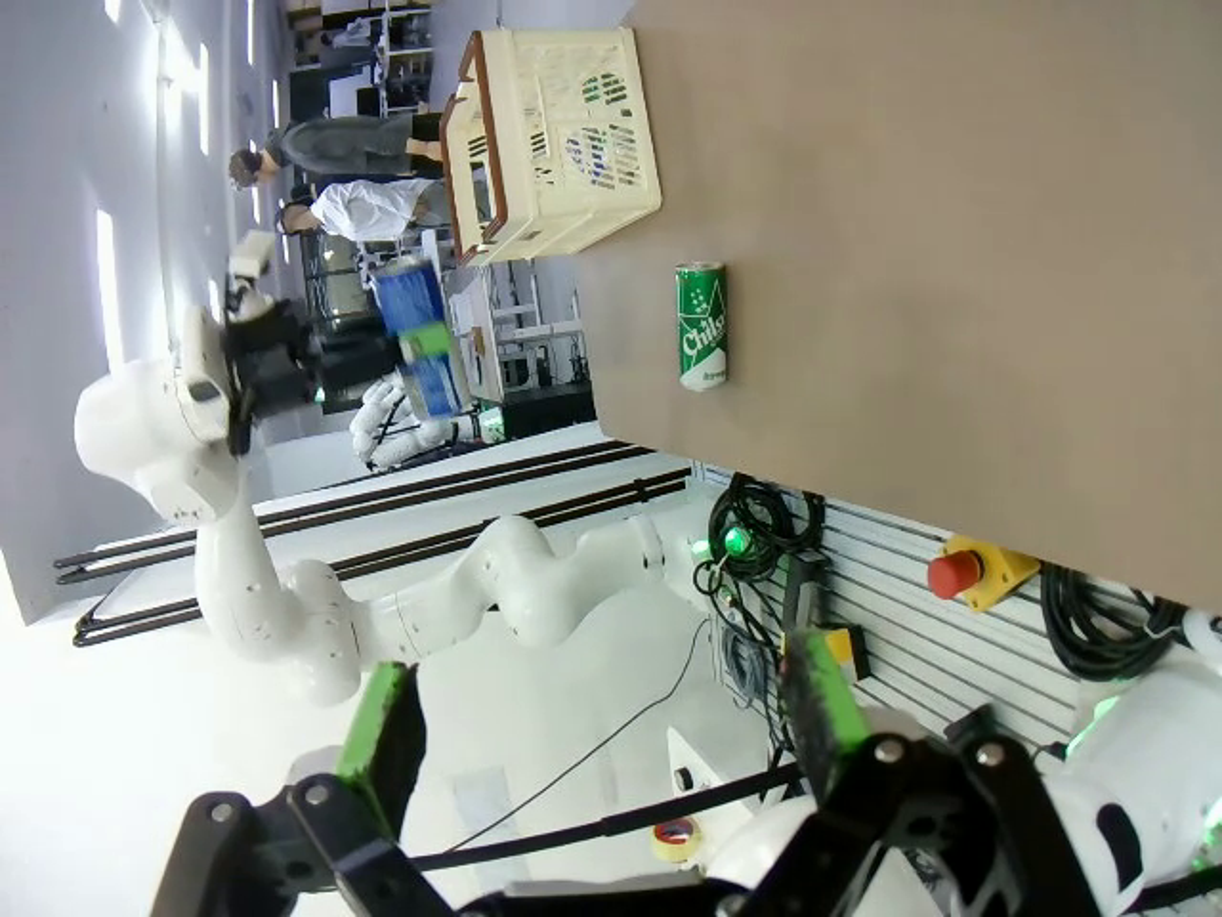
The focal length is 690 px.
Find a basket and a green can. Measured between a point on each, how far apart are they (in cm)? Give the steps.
Basket: pixel (564, 144), depth ≈ 74.7 cm
Green can: pixel (699, 325), depth ≈ 71.1 cm
Difference across the image ≈ 27.5 cm
Depth difference = 74.7 - 71.1 = 3.6 cm
Straight-line distance = √(difference across the image² + depth difference²) = √(27.5² + 3.6²) = 27.7 cm
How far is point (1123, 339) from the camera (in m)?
0.30
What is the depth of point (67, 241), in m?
2.44
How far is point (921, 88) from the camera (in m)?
0.39
